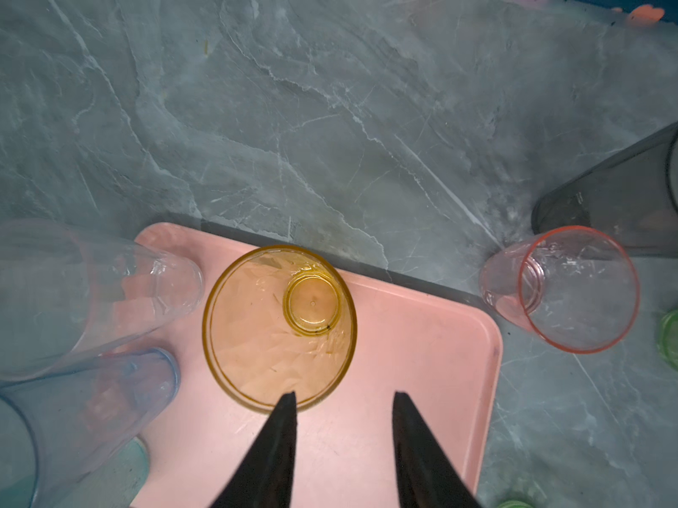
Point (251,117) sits 31.1 centimetres from the camera.
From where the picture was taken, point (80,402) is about 18.0 centimetres away.
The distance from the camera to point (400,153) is 30.5 centimetres.
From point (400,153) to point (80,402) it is 32.3 centimetres.
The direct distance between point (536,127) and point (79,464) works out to 46.3 centimetres.
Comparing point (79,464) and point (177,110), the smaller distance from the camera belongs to point (79,464).
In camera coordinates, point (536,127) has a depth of 30.5 centimetres.
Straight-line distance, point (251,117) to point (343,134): 10.4 centimetres.
